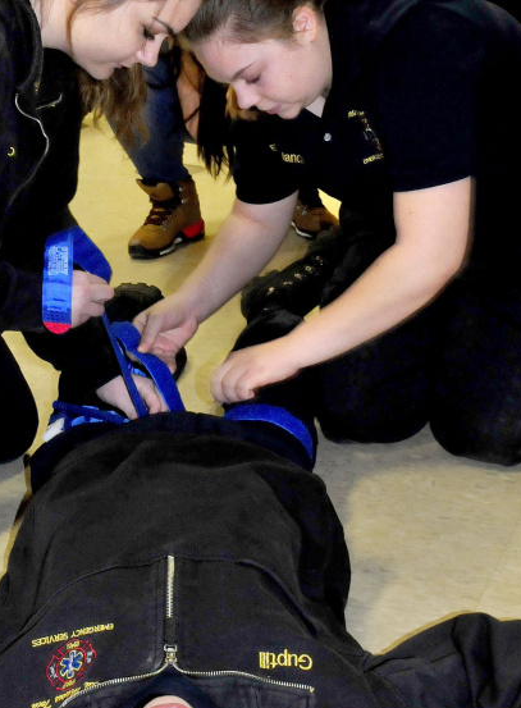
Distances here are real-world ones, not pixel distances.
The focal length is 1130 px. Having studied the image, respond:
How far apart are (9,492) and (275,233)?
2.32 feet

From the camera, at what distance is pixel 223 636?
127 centimetres

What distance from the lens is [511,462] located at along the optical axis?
210cm

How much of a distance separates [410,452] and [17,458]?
769 millimetres

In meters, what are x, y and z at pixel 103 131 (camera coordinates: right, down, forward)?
(-0.62, -0.88, 4.54)

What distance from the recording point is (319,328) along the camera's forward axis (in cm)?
182

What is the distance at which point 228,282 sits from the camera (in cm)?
218

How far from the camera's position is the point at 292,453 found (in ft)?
5.87

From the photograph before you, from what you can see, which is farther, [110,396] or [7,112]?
[110,396]

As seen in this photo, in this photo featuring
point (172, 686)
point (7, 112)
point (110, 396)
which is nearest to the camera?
point (172, 686)

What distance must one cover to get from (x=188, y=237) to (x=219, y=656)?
2.10 metres

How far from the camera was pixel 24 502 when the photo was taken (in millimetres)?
2008

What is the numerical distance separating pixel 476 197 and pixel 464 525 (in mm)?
602

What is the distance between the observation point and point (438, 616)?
5.60 ft

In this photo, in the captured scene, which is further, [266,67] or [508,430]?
[508,430]

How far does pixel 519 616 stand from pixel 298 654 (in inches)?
21.9

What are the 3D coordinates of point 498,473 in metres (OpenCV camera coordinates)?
(0.44, 0.22, 2.10)

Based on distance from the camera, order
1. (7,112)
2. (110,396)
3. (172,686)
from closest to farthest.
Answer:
1. (172,686)
2. (7,112)
3. (110,396)

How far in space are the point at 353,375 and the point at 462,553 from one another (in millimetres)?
439

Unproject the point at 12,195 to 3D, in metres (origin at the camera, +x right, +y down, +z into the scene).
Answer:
(-0.37, -0.24, 1.69)

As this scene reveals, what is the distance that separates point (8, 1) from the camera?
1585 millimetres

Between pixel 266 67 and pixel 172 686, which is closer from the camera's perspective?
pixel 172 686

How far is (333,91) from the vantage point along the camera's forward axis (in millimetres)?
1920
